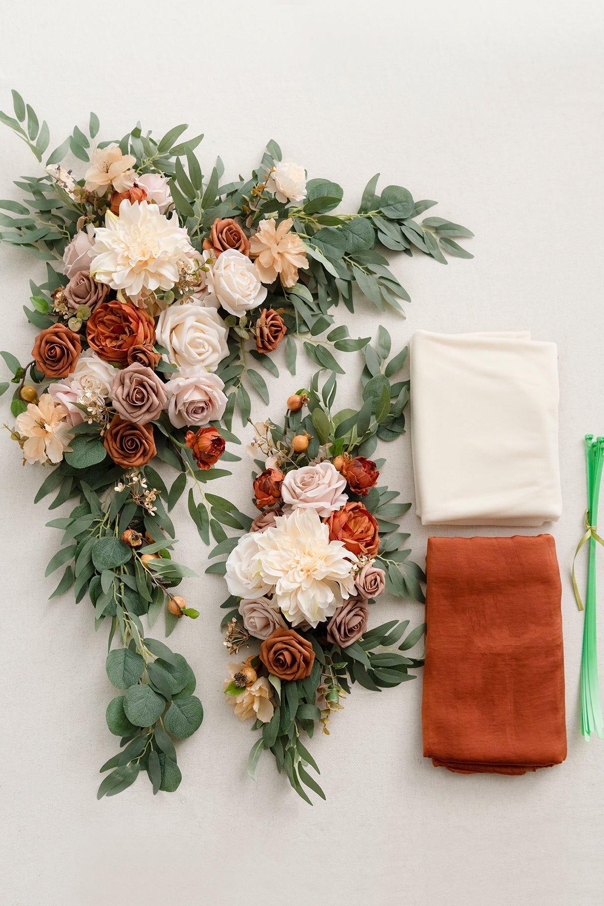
**I want to know how far the floral arrangement at [319, 566] is from the camera. In cm, please.**
78.8 cm.

**Which is the more distant of the surface at [574, 128] and the cream peony bloom at [303, 567]?**
The surface at [574, 128].

**How far does the camera sit from the cream rose at [193, 335] in cm?**
83.2 cm.

